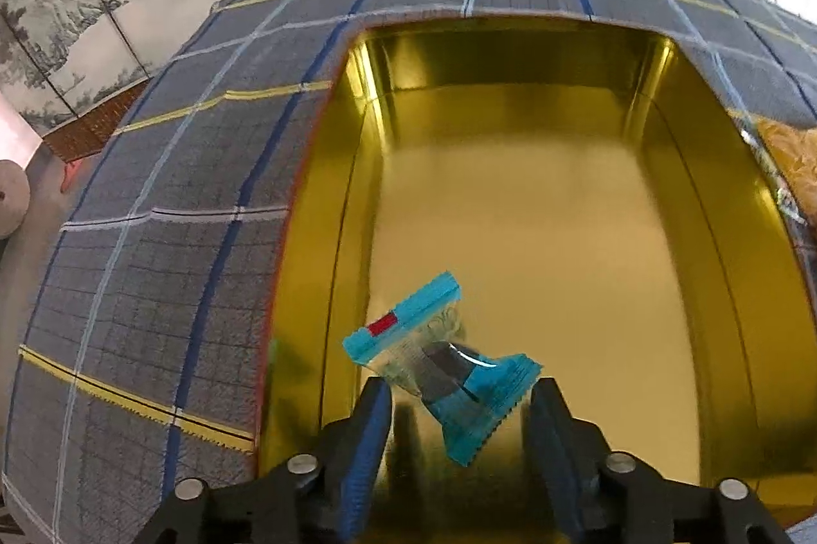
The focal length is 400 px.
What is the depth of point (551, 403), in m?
0.100
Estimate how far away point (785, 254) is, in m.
0.109
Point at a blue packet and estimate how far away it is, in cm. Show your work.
Pixel: (411, 347)
Edges: (393, 309), (503, 418)
Size in the image = √((503 − 393)² + (418 − 309)²) = 155 px
Actual size ≈ 5.1 cm
Distance from the camera = focal length × actual size ÷ size in the image = 400 × 5.1 ÷ 155 = 13.2 cm
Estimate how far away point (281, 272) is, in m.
0.111
